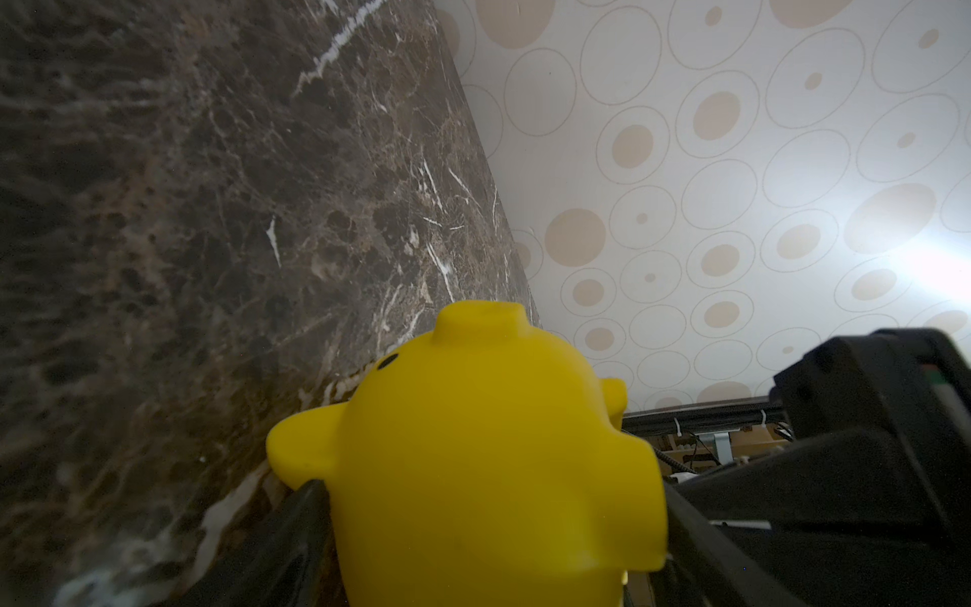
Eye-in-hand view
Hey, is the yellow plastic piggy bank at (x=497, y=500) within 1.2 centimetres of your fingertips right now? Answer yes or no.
No.
